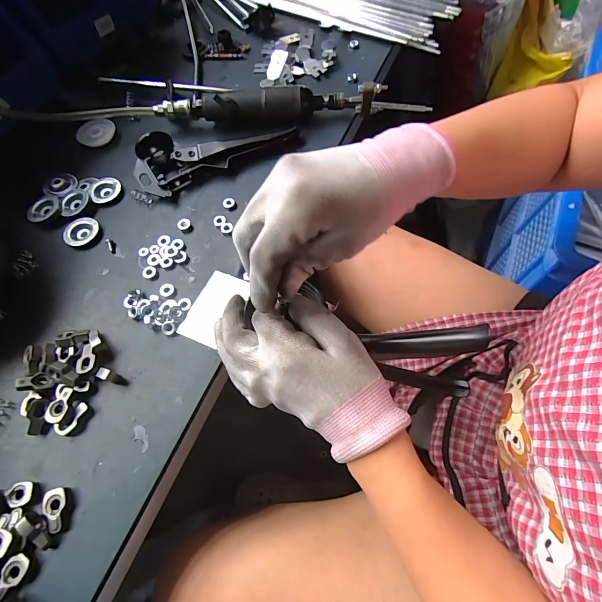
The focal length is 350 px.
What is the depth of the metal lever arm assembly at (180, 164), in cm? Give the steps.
Edge pixels: (138, 140), (297, 135)
Physical span ≈ 19.3 cm
Span in pixels = √((297 − 138)² + (140 − 135)²) = 159 px
Depth = focal length × physical span / span in pixels = 350 × 19.3 / 159 = 42.5 cm
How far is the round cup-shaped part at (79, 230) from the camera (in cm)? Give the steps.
Edge pixels: (62, 232), (99, 232)
Physical span ≈ 4.1 cm
Span in pixels = 99 − 62 = 37 px
Depth = focal length × physical span / span in pixels = 350 × 4.1 / 37 = 38.8 cm
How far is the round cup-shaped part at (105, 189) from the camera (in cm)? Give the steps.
Edge pixels: (90, 191), (121, 191)
Physical span ≈ 3.8 cm
Span in pixels = 121 − 90 = 31 px
Depth = focal length × physical span / span in pixels = 350 × 3.8 / 31 = 42.9 cm
